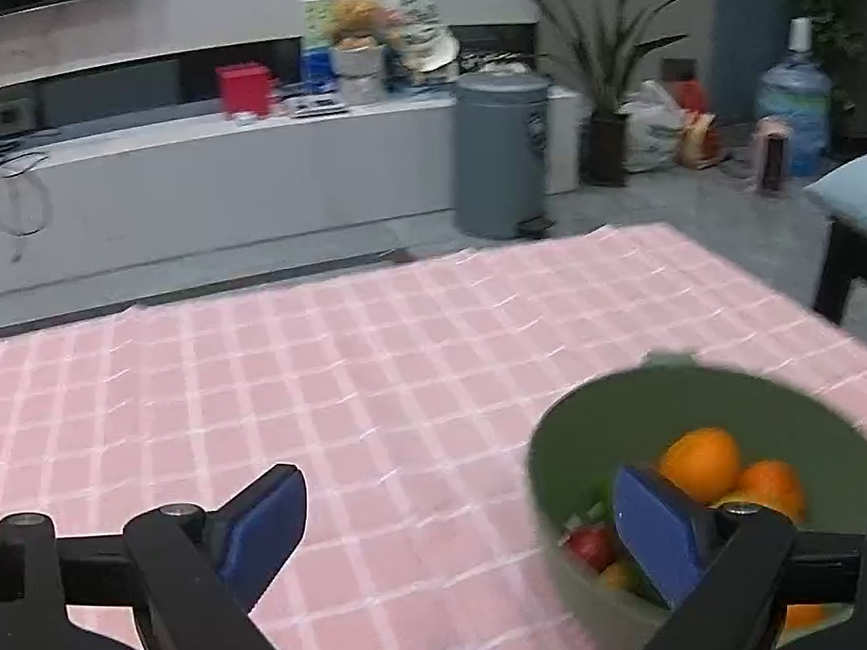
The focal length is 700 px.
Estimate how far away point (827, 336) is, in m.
0.56
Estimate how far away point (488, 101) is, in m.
1.61
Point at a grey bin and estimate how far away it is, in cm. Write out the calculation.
Location: (500, 107)
Opposite edges: (455, 154), (546, 156)
Size in the image = √((546 - 455)² + (156 - 154)²) = 91 px
Physical size ≈ 22.4 cm
Distance = focal length · physical size / size in the image = 700 · 22.4 / 91 = 172.3 cm
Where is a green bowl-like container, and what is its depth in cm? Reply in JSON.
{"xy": [609, 421], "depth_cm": 38.1}
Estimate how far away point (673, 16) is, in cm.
221.5
